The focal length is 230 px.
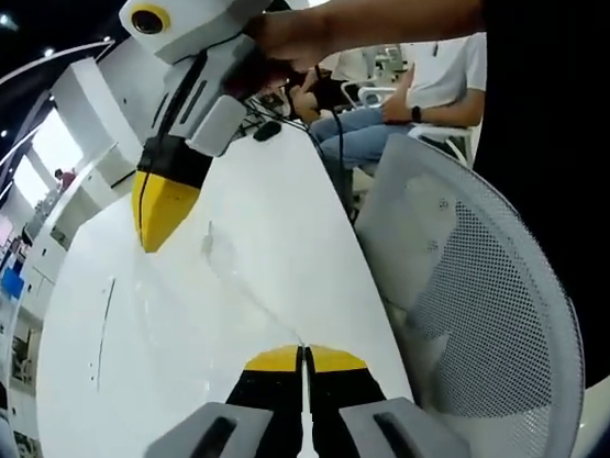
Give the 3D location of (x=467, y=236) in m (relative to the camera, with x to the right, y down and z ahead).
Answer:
(0.164, 0.006, 0.194)

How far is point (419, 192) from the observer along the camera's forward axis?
0.251m

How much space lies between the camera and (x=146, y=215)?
0.331 ft

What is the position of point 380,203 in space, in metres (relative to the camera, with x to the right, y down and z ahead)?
(0.107, -0.036, 0.317)

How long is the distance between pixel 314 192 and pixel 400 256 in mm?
221

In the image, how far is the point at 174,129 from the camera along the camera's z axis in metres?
0.098

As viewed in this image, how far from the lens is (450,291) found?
0.698 ft

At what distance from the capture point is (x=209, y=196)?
1.757 ft

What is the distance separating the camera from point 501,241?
15.7 cm

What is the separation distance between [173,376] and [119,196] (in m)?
3.618

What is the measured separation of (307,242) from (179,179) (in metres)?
0.284

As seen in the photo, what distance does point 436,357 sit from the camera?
212 mm

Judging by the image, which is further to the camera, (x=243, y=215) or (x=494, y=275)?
(x=243, y=215)

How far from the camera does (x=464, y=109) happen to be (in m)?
0.606

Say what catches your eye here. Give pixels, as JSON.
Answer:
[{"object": "mesh chair", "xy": [470, 303]}, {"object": "clear plastic zip bag", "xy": [231, 276]}]

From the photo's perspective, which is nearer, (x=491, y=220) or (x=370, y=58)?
(x=491, y=220)

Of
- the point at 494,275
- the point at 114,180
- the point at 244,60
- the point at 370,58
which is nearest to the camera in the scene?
the point at 244,60

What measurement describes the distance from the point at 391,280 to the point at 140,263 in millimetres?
527
